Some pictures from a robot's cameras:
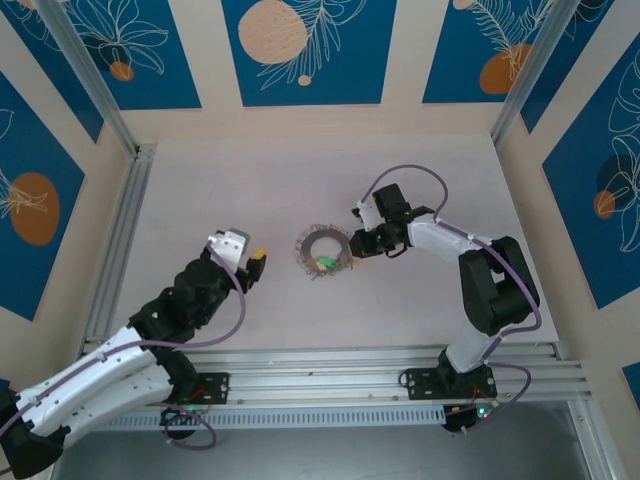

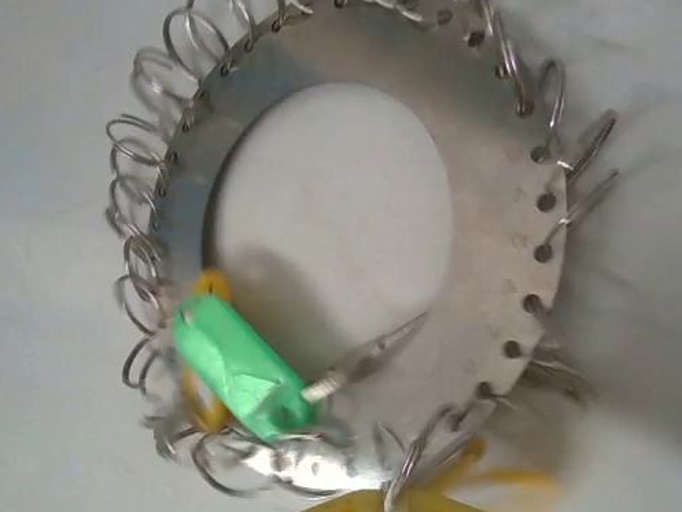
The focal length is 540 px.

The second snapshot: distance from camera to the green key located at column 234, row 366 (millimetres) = 147
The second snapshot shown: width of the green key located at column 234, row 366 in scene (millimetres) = 20
